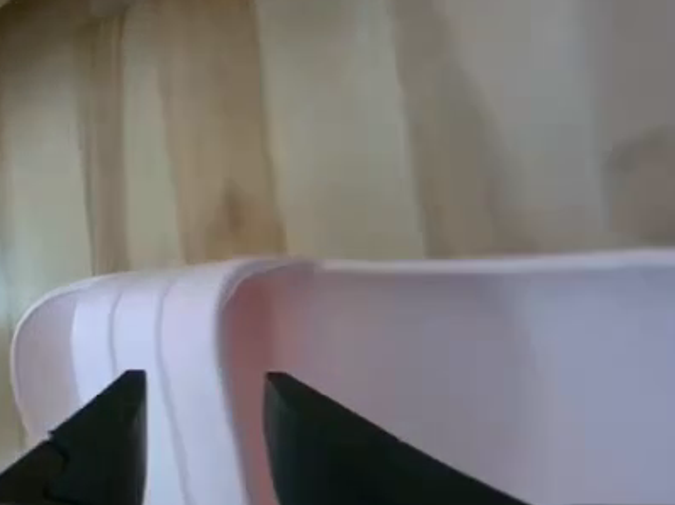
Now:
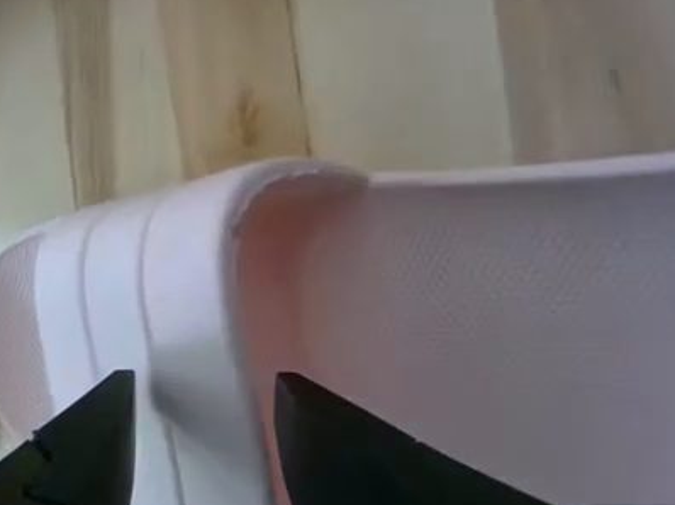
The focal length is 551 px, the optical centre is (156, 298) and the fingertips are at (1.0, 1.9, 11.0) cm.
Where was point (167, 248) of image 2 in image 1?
[179, 314]
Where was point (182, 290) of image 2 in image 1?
[189, 348]
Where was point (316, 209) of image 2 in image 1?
[285, 287]
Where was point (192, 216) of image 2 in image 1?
[196, 293]
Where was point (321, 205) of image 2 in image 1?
[289, 284]
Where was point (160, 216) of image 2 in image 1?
[174, 290]
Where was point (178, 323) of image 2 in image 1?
[185, 374]
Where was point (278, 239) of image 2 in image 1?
[258, 310]
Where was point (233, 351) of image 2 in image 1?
[225, 400]
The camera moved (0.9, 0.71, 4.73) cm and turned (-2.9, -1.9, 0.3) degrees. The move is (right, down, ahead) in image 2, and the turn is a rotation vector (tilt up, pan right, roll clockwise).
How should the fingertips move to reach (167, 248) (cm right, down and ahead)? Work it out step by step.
Same point in image 1: (179, 314)
Lens distortion: small
Without the rotation = (179, 314) rotated by (2.9, 1.9, -0.3) degrees = (197, 286)
Shift in y = 286 - 248 = 38 px
Pixels from centre = 286 - 298 = -12 px
Depth = (focal length × move down - pixels from centre × move ahead) / shift = (551 × 0.71 - (-12) × 4.73) / 38 = (391.21 - (-56.76)) / 38 = 447.97 / 38 = 11.8 cm
Right of the camera = (x - centre x) × depth / focal length = (167 - 156) × 11.8 / 551 = 0.2 cm
Down from the camera = (y - centre y) × depth / focal length = (248 - 298) × 11.8 / 551 = -1.1 cm
From the fingertips = (right, down, depth) - fingertips = (0.2, -1.1, 11.8) - (1.0, 1.9, 11.0) = (-0.8, -3.0, 0.8) cm
Between the fingers? no
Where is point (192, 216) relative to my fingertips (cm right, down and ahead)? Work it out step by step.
Same point in image 1: (196, 293)
Lens distortion: small
Without the rotation = (196, 293) rotated by (2.9, 1.9, -0.3) degrees = (214, 265)
Shift in y = 265 - 216 = 49 px
Pixels from centre = 265 - 298 = -33 px
Depth = (focal length × move down - pixels from centre × move ahead) / shift = (551 × 0.71 - (-33) × 4.73) / 49 = (391.21 - (-156.09)) / 49 = 547.3 / 49 = 11.2 cm
Right of the camera = (x - centre x) × depth / focal length = (192 - 156) × 11.2 / 551 = 0.7 cm
Down from the camera = (y - centre y) × depth / focal length = (216 - 298) × 11.2 / 551 = -1.7 cm
From the fingertips = (right, down, depth) - fingertips = (0.7, -1.7, 11.2) - (1.0, 1.9, 11.0) = (-0.3, -3.6, 0.2) cm
Between the fingers? no
